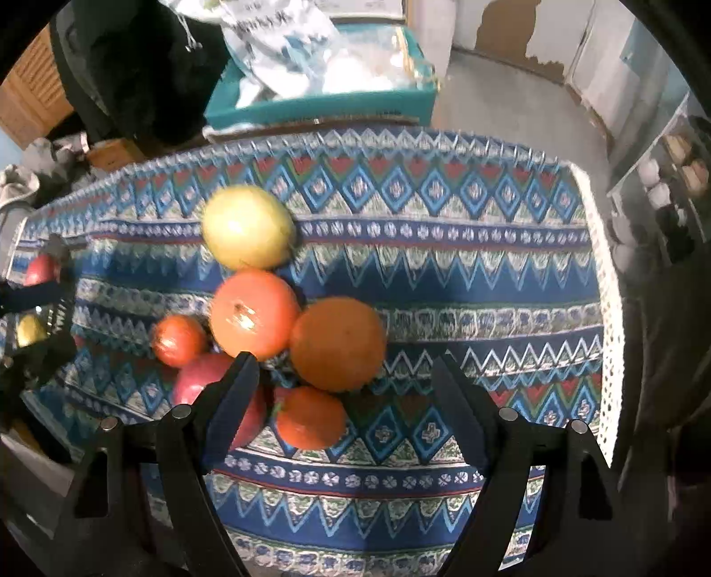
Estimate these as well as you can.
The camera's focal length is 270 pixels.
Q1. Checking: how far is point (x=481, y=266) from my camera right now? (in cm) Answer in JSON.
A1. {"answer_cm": 21.2}

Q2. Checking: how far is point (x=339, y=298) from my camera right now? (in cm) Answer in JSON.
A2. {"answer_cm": 18.3}

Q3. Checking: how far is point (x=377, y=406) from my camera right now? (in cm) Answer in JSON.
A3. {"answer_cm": 19.2}

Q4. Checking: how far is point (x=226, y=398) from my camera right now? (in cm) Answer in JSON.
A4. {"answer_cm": 8.1}

